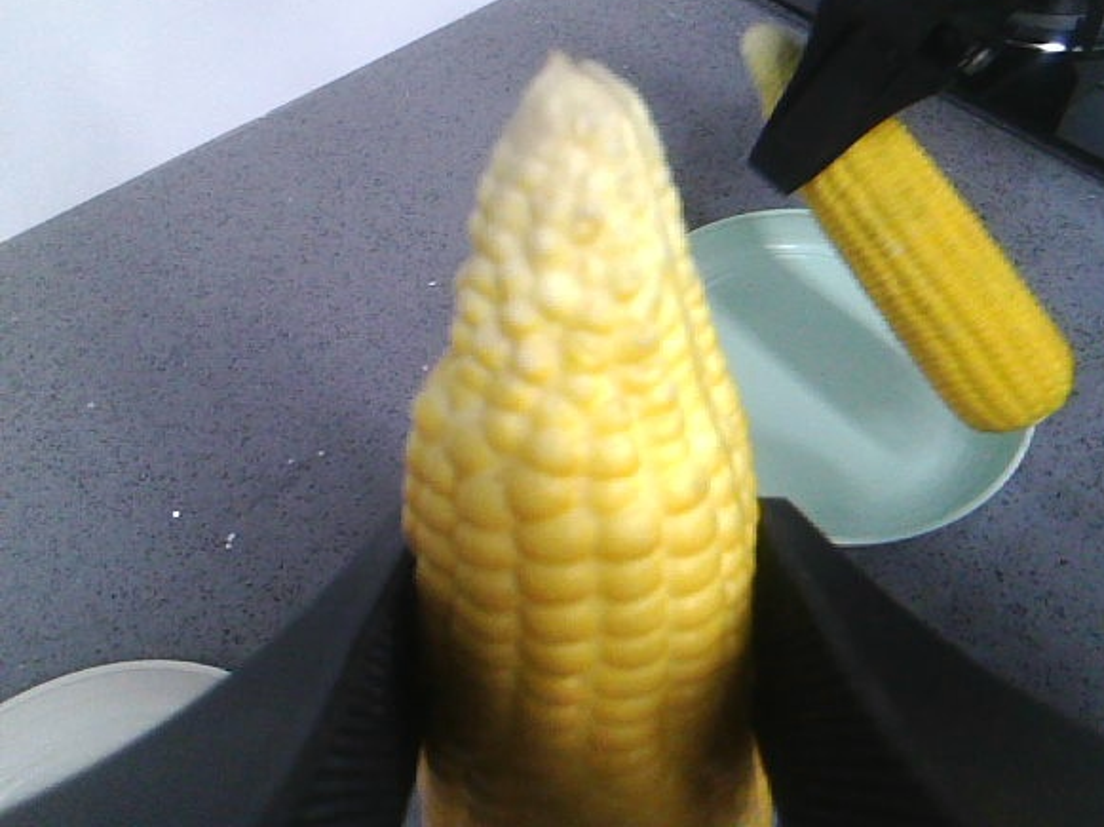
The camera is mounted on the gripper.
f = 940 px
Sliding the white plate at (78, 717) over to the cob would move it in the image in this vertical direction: up.
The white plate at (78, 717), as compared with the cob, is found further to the left in the image.
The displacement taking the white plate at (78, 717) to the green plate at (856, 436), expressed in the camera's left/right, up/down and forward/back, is 312 mm right, 96 mm up and 76 mm forward.
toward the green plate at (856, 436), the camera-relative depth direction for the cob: farther
